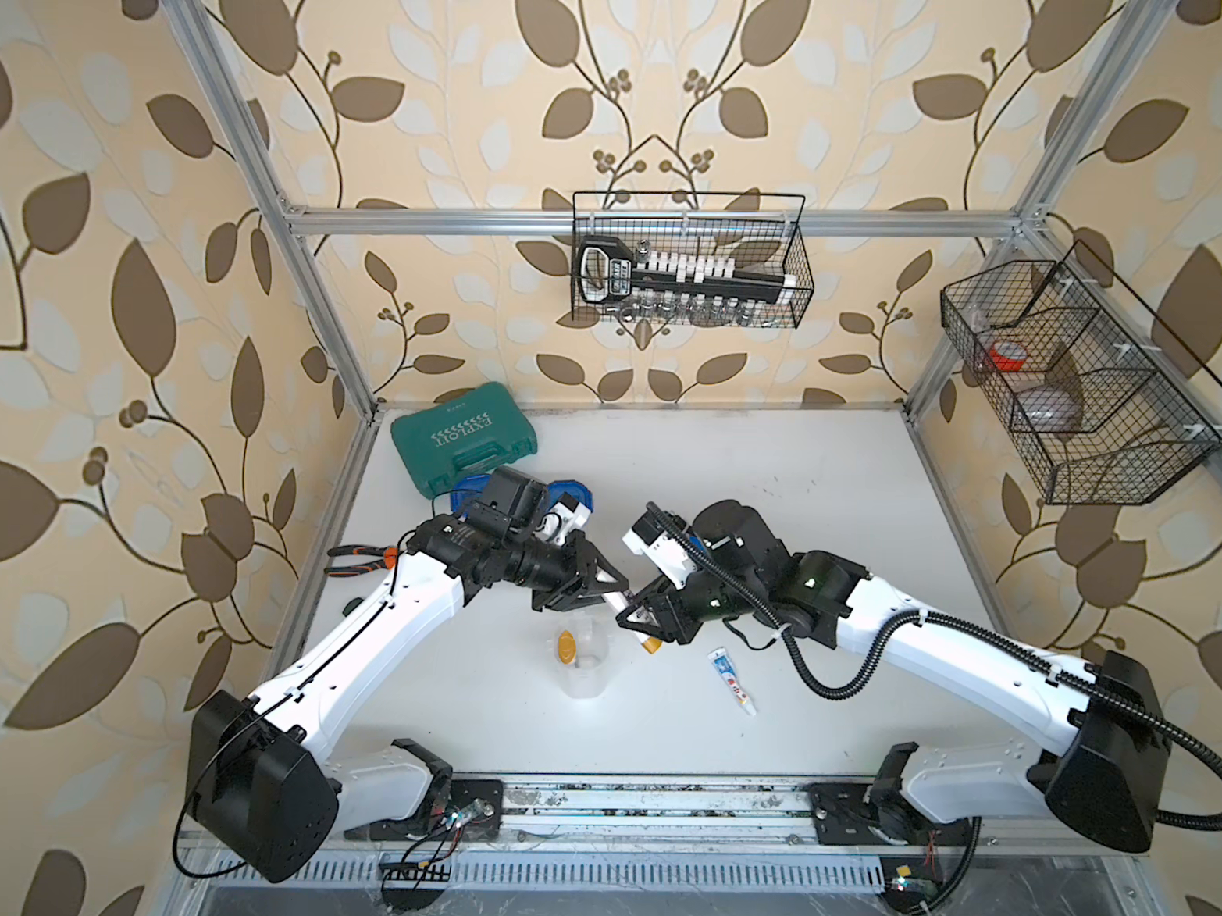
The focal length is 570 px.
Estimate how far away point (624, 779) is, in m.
0.787
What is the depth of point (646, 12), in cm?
74.1
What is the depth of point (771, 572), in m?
0.583
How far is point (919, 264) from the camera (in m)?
1.014
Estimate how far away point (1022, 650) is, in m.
0.460
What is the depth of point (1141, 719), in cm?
39.8
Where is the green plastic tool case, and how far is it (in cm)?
(435, 447), 110.9 cm
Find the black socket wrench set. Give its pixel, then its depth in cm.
(638, 276), 86.4 cm
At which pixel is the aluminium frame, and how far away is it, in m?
(299, 230), 0.955 m
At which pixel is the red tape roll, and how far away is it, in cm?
(1007, 354), 82.6 cm
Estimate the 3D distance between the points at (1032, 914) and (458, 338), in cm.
121.3
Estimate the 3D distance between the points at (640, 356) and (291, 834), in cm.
95.5
